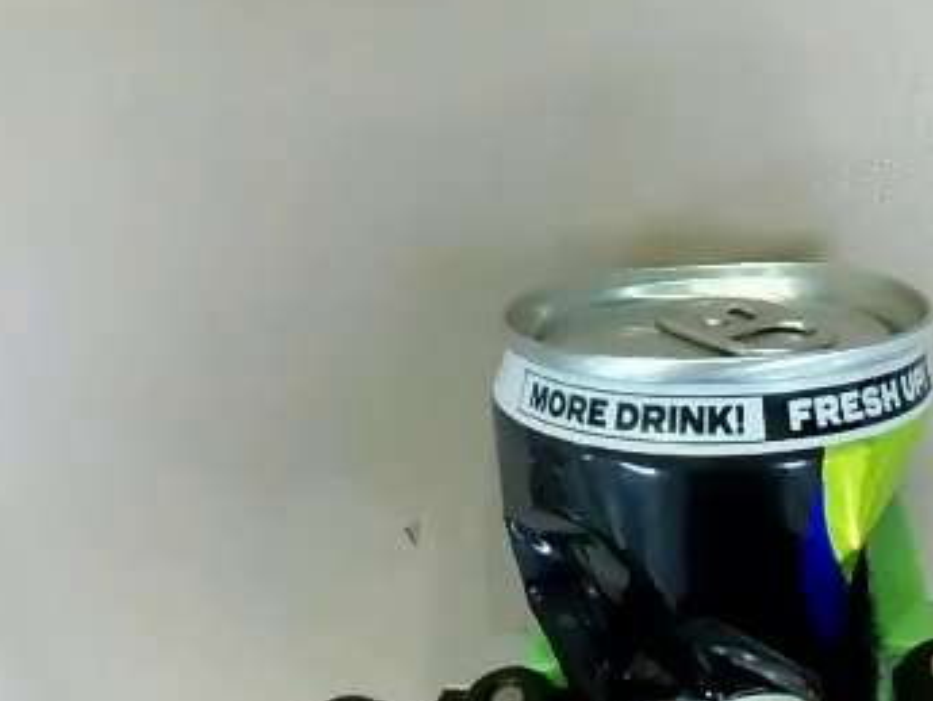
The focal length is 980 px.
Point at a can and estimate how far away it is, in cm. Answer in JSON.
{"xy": [712, 426], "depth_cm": 10.0}
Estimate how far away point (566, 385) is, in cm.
10.5
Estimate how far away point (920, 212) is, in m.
0.14
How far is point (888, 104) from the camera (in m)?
0.14
